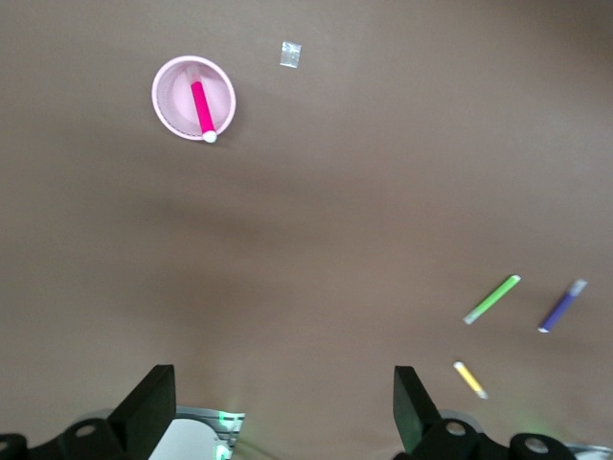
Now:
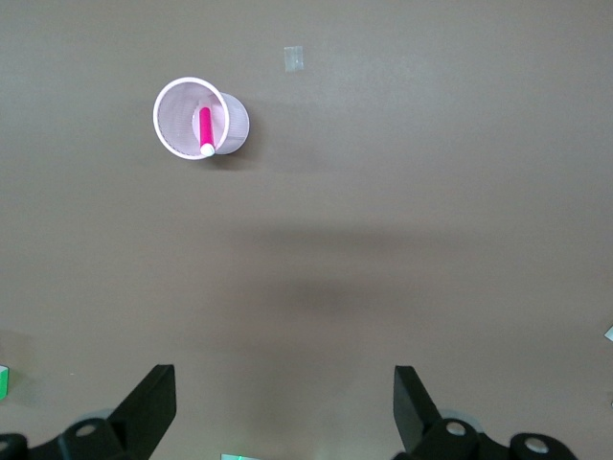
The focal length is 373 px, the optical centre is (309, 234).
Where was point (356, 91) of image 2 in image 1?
[339, 100]
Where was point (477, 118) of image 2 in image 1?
[425, 146]
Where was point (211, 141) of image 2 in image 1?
[213, 128]
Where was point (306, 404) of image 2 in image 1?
[236, 359]
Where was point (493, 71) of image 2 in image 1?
[446, 113]
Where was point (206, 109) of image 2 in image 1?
[199, 84]
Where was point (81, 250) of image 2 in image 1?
[9, 196]
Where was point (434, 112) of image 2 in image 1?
[396, 134]
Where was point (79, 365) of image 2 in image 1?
out of view
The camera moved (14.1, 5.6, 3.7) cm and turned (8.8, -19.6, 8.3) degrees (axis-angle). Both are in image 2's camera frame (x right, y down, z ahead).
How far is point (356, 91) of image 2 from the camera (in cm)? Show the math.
Match in image 1: (339, 100)
Lens distortion: small
Without the rotation = (339, 100) rotated by (-8.8, 19.6, -8.3) degrees = (455, 142)
Shift in x = 455 - 356 = 99 px
Pixels from centre = 455 - 309 = 146 px
Depth = (focal length × move right - pixels from centre × move ahead) / shift = (373 × 14.1 - 146 × 3.7) / 99 = (5259.3 - 540.2) / 99 = 4719.1 / 99 = 47.7 cm
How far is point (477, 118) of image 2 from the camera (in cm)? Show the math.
Match in image 1: (425, 146)
Lens distortion: small
Without the rotation = (425, 146) rotated by (-8.8, 19.6, -8.3) degrees = (569, 167)
Shift in x = 569 - 477 = 92 px
Pixels from centre = 569 - 309 = 260 px
Depth = (focal length × move right - pixels from centre × move ahead) / shift = (373 × 14.1 - 260 × 3.7) / 92 = (5259.3 - 962) / 92 = 4297.3 / 92 = 46.7 cm
